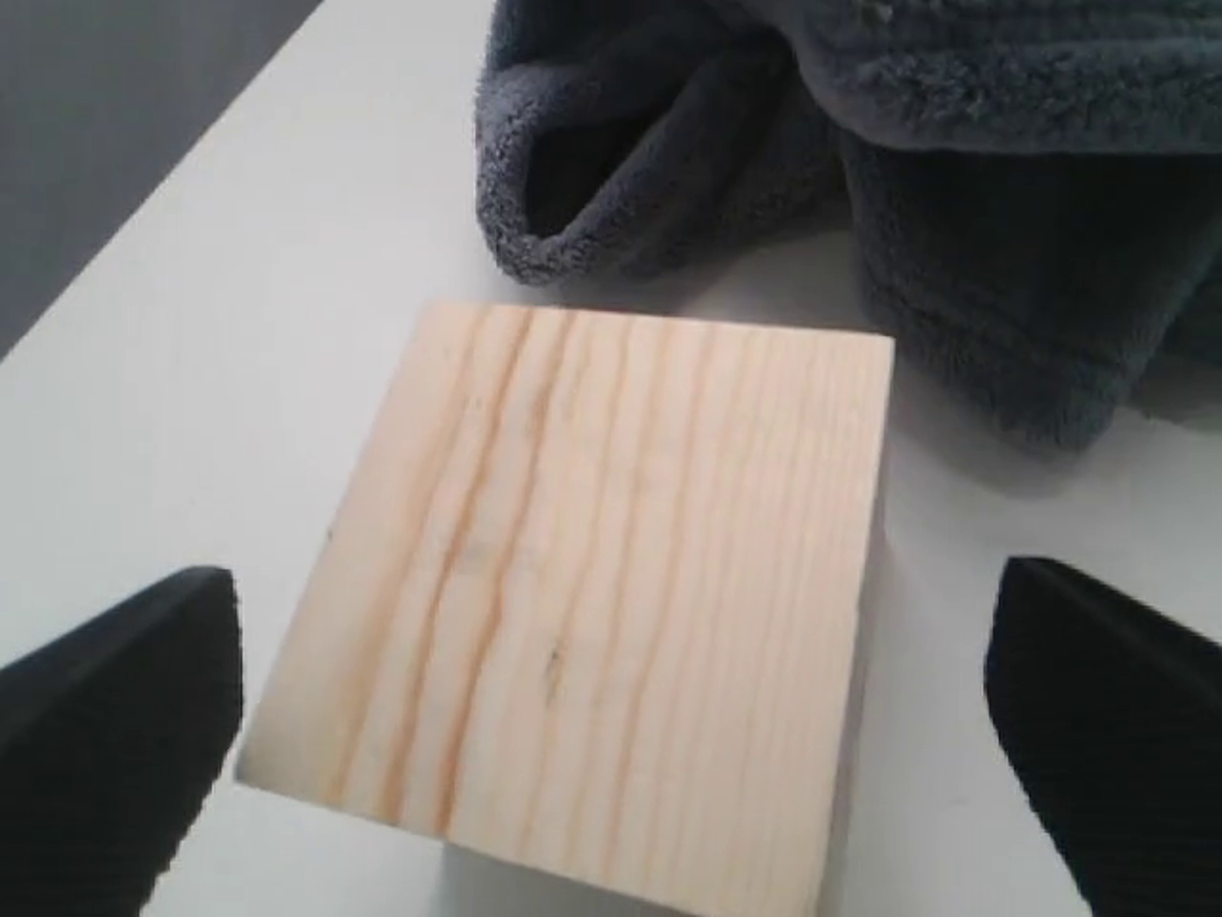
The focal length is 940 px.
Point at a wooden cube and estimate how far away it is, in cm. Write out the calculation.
Location: (611, 575)
Edges: (525, 866), (601, 312)
Span in pixels = sqrt((601 - 525)**2 + (866 - 312)**2) = 559 px
Real span ~ 8.0 cm
Distance from the camera = focal length * real span / span in pixels = 940 * 8.0 / 559 = 13.5 cm
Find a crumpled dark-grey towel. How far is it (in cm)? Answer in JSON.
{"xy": [896, 174], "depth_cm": 19.7}
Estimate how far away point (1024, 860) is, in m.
0.17
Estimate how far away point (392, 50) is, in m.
0.34
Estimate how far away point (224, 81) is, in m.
0.82
